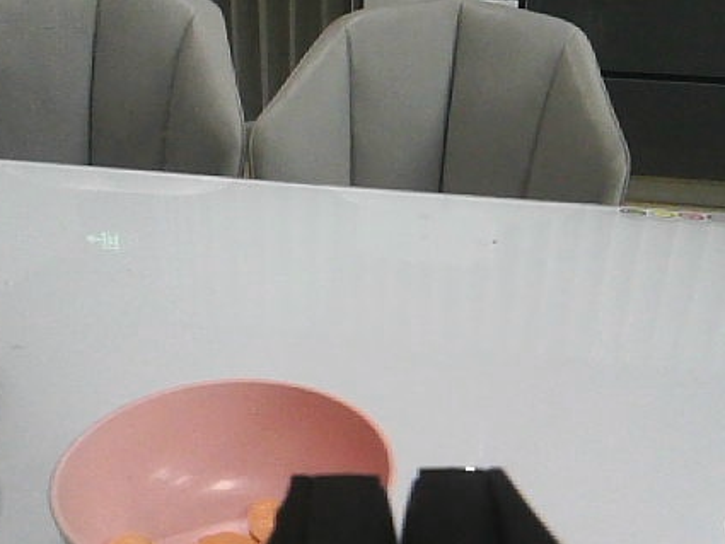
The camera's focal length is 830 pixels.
Question: Say the depth of point <606, 403>.
Answer: 50.5 cm

Question: Where in the image do you see a pink bowl, and how far from the camera (in cm)?
Answer: <214, 488>, 40.2 cm

Question: From this vantage point, how far off is point <360, 314>?
Answer: 60.6 cm

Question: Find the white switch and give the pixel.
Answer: I can't see the white switch here.

